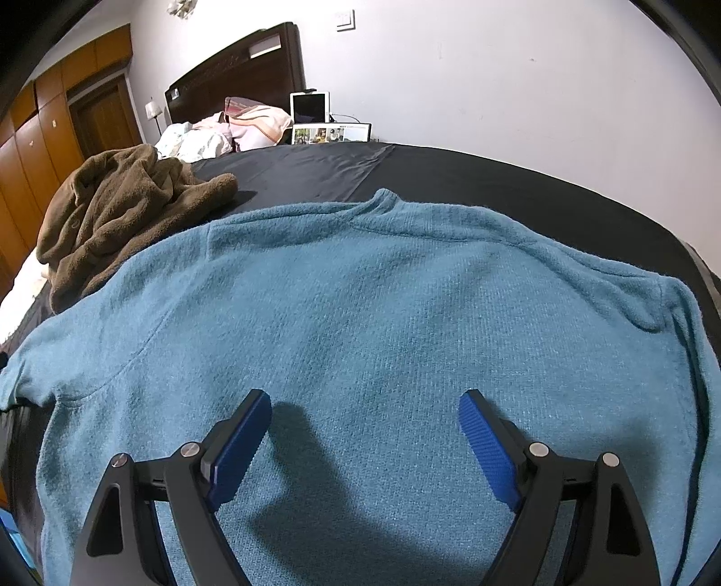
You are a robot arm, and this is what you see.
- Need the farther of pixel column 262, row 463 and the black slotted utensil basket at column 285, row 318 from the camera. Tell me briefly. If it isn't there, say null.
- null
- Point to the dark bedcover. If it isn't there, say null.
- column 450, row 171
- i need the depth for pixel column 325, row 125
Tell me briefly.
- That's 693 mm.
- Report the point-to-point distance between pixel column 537, row 122 and pixel column 165, row 278. Tell me briefly.
- Straight line: 909 mm.
- Give a pixel on a blue knit sweater, and its distance along the optical axis in mm. If it isn't there, say null.
- column 383, row 325, 141 mm
